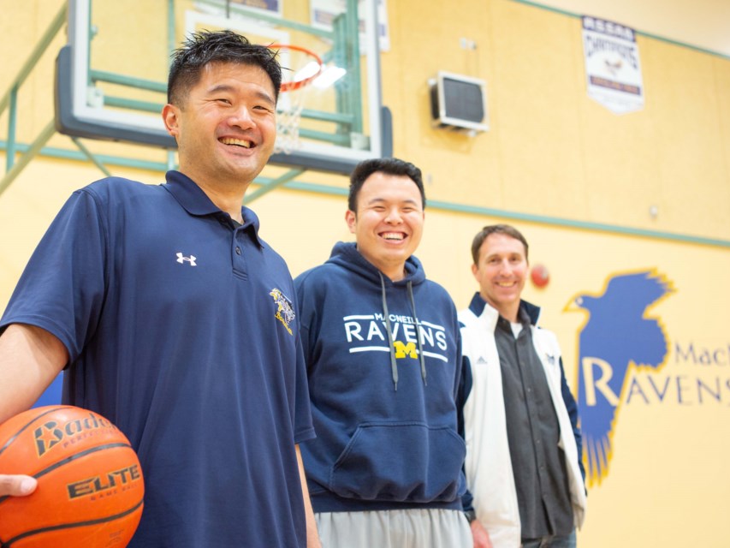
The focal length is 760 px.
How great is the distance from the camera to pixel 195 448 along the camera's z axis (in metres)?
1.29

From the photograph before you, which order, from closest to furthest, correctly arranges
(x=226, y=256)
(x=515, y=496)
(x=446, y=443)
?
(x=226, y=256) < (x=446, y=443) < (x=515, y=496)

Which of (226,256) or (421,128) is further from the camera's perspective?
(421,128)

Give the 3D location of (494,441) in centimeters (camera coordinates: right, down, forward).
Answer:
(44, 57, 259)

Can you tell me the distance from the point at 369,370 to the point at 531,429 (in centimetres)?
88

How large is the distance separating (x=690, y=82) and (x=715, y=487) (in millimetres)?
3589

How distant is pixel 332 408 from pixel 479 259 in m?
1.20

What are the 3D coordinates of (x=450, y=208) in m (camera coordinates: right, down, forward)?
(0.62, -0.48, 5.54)

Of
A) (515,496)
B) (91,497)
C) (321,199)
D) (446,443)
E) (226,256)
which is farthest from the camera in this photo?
(321,199)

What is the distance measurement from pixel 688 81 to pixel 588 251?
2.19 metres

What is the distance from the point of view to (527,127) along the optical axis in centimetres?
612

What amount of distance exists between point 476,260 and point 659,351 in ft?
12.0

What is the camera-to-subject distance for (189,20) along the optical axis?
3.61 m

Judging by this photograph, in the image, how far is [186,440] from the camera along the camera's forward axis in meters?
1.29

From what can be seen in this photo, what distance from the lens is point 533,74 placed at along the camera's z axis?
626 cm

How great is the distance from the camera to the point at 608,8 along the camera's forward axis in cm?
667

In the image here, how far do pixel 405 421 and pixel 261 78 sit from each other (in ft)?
3.28

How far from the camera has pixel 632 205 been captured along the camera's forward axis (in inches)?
253

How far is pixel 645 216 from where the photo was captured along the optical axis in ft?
21.2

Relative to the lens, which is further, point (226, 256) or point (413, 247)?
point (413, 247)

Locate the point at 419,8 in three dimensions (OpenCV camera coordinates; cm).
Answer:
(42, -202, 579)

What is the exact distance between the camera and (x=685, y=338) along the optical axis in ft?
20.7

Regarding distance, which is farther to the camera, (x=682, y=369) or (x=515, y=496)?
(x=682, y=369)
